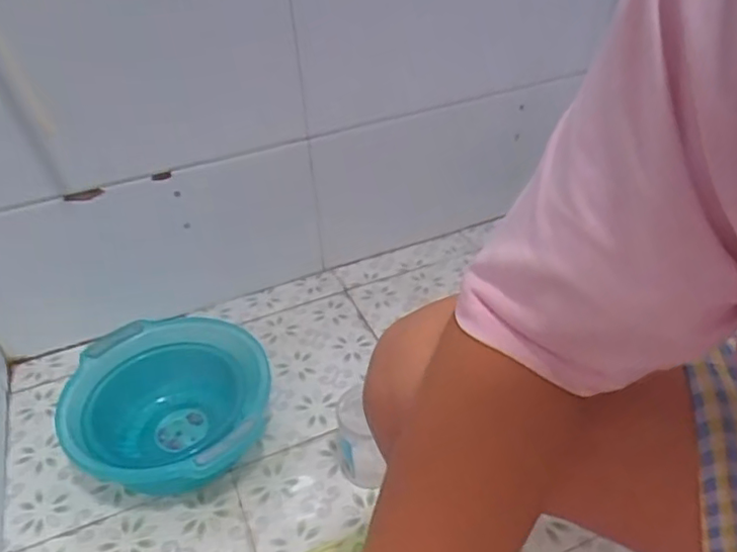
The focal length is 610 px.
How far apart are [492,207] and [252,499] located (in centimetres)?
79.7

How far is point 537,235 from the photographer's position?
26.7cm

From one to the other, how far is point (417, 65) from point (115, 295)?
758 millimetres

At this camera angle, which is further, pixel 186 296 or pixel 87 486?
pixel 186 296

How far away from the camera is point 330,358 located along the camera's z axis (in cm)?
105.9

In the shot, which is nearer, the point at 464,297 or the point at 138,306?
the point at 464,297

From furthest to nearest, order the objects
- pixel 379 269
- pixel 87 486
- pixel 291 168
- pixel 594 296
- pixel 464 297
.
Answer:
pixel 379 269
pixel 291 168
pixel 87 486
pixel 464 297
pixel 594 296

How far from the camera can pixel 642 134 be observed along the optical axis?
22.0 cm

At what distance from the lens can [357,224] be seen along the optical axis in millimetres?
1252

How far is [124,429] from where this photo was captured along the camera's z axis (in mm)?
945

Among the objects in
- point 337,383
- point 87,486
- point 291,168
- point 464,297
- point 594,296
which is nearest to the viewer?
point 594,296

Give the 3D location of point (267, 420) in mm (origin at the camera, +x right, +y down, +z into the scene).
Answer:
(-157, 225, 946)

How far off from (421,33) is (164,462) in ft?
2.468

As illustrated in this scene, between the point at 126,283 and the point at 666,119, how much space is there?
119.0 centimetres

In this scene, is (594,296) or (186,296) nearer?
(594,296)

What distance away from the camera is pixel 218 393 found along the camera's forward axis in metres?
0.992

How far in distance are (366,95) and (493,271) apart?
2.572ft

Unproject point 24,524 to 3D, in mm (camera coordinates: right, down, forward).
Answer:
(-481, 348, 846)

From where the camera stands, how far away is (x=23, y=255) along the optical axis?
107.3 centimetres

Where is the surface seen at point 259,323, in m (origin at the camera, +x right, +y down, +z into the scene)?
(-0.209, 0.090, 1.161)

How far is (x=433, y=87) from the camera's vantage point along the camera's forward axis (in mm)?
1102

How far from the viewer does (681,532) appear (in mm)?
372

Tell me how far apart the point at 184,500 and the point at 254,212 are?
569mm
